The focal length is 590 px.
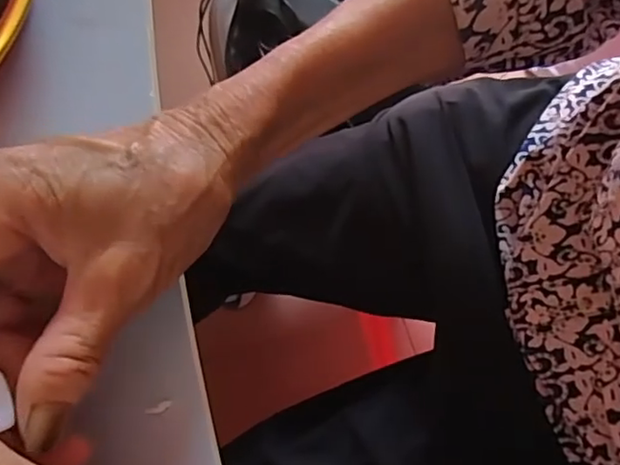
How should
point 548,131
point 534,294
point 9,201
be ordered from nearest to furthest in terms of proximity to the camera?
point 9,201, point 534,294, point 548,131

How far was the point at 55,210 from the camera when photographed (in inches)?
6.88

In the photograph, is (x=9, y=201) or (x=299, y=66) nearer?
(x=9, y=201)

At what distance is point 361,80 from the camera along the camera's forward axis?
0.801ft

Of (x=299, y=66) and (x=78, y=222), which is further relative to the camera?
(x=299, y=66)

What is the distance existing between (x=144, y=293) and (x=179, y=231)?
2.2 cm

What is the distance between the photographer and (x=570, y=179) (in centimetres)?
33.5

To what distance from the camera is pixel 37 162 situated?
17.7 cm

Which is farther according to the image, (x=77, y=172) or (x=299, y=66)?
(x=299, y=66)

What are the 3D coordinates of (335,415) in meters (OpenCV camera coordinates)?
(0.020, 0.145, 0.476)

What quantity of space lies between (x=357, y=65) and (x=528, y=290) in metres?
0.171

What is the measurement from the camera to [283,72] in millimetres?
218

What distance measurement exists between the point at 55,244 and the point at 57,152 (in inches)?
1.15

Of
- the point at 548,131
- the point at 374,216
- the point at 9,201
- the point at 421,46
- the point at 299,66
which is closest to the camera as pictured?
the point at 9,201

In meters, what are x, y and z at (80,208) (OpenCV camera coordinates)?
(-0.069, -0.007, 0.177)

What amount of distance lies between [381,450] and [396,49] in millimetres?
301

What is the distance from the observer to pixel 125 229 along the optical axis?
0.180 meters

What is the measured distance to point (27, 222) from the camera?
0.173m

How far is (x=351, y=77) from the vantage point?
241 millimetres

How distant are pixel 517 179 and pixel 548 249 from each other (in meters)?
0.058

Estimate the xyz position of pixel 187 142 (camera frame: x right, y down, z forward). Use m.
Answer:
(-0.041, -0.030, 0.197)

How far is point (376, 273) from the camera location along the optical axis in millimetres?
449

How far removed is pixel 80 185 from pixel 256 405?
79.2cm
